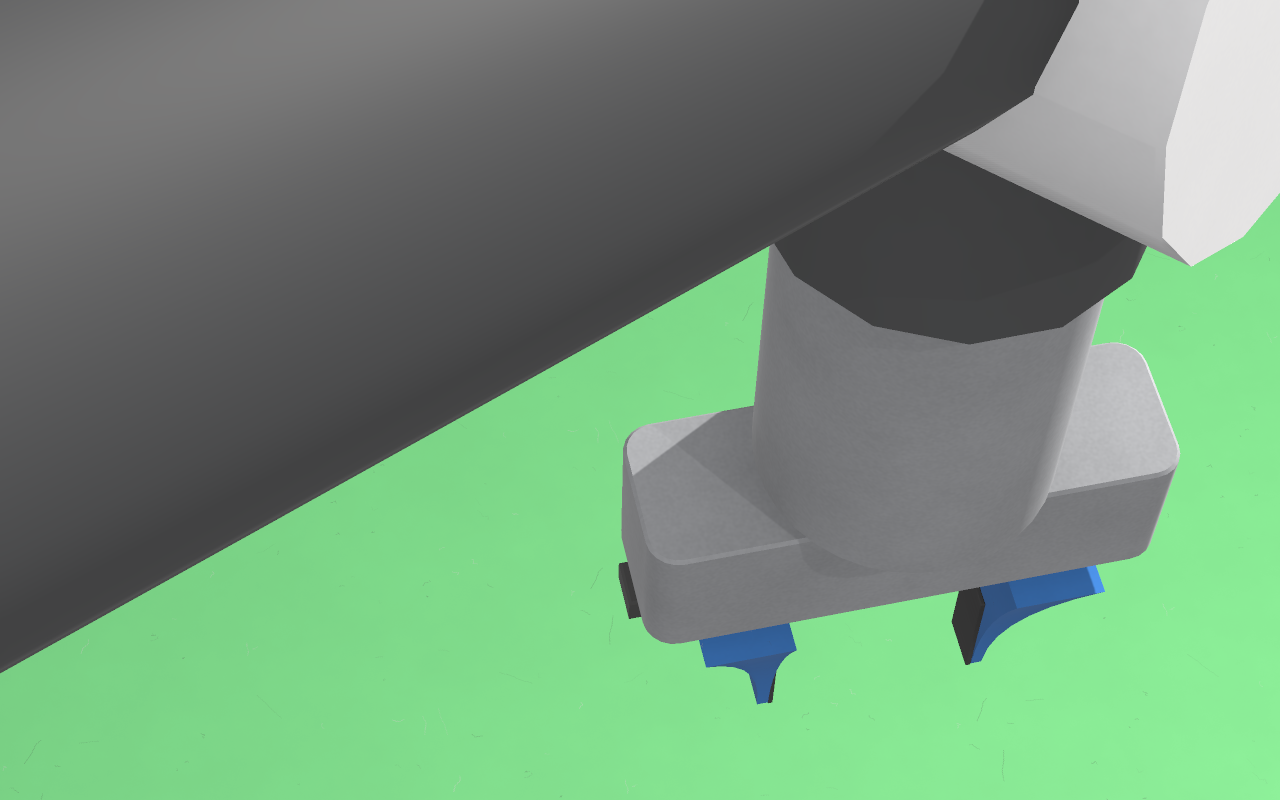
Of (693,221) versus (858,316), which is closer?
(693,221)

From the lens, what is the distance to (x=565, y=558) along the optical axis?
75.25 inches

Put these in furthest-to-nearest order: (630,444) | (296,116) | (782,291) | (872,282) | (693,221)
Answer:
(630,444) > (782,291) > (872,282) > (693,221) > (296,116)

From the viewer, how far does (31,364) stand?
190 millimetres

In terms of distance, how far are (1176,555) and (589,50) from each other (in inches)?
67.95

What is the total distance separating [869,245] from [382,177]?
0.17 meters

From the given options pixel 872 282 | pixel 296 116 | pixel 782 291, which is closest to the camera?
pixel 296 116

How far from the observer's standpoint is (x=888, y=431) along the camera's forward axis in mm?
417

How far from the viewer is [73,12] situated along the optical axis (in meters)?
0.20

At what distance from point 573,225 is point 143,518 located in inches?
2.00

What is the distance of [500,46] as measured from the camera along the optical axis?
0.23 metres

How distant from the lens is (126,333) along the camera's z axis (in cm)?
19.7

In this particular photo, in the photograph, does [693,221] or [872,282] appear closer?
[693,221]

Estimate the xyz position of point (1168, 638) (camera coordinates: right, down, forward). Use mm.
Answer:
(362, 164, 1864)

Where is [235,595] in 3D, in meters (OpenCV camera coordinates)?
(-0.281, 0.136, 1.889)

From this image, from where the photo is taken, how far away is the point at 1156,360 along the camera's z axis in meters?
2.04

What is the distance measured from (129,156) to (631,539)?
0.28 m

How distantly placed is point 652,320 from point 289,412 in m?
1.86

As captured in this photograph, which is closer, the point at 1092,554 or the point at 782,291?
the point at 782,291

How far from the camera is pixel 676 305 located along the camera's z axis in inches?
81.84

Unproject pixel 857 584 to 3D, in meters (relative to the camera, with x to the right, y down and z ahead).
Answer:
(0.038, 0.032, 0.476)

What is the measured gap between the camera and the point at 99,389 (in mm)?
196

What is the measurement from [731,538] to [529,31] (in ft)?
0.77
